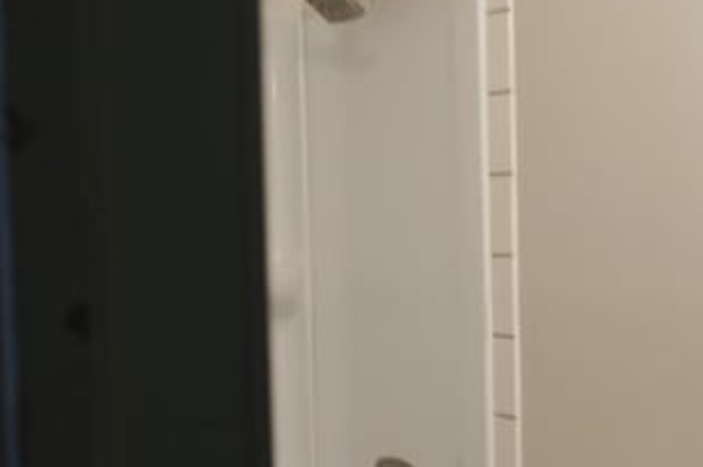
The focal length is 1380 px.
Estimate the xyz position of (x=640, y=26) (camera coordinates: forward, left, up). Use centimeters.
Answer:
(219, -46, 33)

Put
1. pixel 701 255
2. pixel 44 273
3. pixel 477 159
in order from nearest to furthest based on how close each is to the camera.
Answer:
1. pixel 44 273
2. pixel 701 255
3. pixel 477 159

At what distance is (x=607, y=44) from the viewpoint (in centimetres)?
225

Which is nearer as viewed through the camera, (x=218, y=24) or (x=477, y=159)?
(x=218, y=24)

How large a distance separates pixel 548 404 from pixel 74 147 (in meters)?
2.02

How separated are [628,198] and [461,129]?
463 millimetres

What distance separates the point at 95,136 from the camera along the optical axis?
0.45 metres

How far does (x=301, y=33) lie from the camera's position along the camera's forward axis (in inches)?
121

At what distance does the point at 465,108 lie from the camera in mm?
2571

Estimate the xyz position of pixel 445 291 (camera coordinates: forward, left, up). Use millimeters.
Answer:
(2624, -179, -111)

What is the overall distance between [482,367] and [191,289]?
2.10 m

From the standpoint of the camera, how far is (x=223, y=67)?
0.47 metres

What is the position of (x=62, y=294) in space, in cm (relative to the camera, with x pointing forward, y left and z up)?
(45, 9, -2)

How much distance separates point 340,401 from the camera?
298 cm

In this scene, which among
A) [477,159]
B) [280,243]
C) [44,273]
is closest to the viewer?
[44,273]

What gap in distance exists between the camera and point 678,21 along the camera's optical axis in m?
2.11

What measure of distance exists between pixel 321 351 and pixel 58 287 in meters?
2.59

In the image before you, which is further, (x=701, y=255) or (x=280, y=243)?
(x=280, y=243)

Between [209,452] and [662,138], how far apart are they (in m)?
1.78

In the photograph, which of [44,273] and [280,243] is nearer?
[44,273]

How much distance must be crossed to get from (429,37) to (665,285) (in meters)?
0.77

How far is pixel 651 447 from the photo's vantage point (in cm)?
218

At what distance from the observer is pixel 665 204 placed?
215 centimetres
